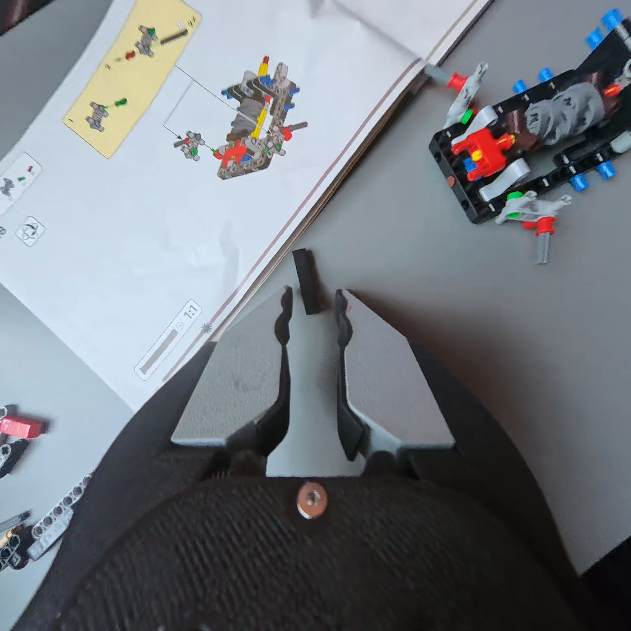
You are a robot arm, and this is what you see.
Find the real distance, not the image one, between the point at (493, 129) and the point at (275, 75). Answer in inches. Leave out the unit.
5.0
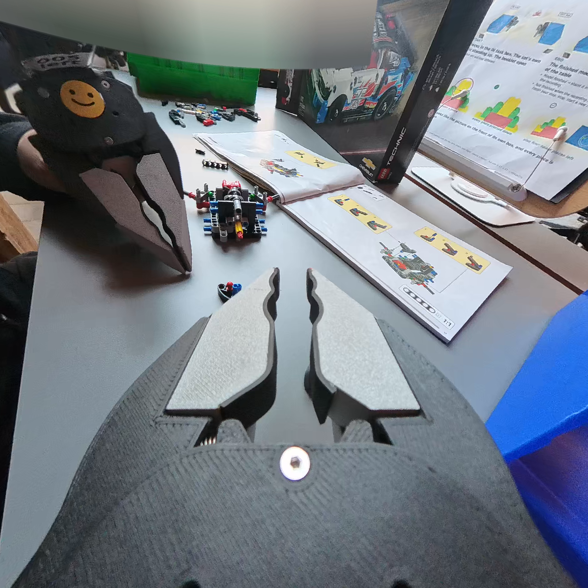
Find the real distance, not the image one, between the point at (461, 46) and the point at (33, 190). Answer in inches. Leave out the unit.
21.8
